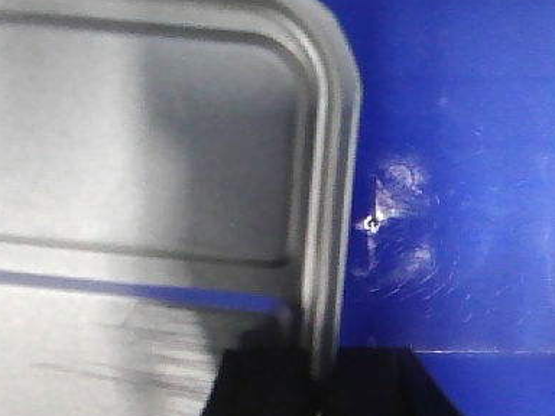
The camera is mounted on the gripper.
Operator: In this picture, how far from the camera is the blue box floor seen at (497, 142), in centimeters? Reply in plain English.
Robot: Close to 31.5cm.
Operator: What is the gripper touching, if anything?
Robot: The dark gripper at the bottom appears to be at the raised rim of the silvery tray-like object.
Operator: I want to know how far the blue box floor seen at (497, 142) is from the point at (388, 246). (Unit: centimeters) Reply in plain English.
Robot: I get 6.8cm.
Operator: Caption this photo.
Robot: A silvery tray-like object with a rounded corner lies on a shiny blue surface.
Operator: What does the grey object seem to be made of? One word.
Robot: Metal
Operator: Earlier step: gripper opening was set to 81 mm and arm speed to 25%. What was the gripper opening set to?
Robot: 81 mm
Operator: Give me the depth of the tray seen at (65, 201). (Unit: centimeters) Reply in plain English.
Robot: 13.2cm from the camera.
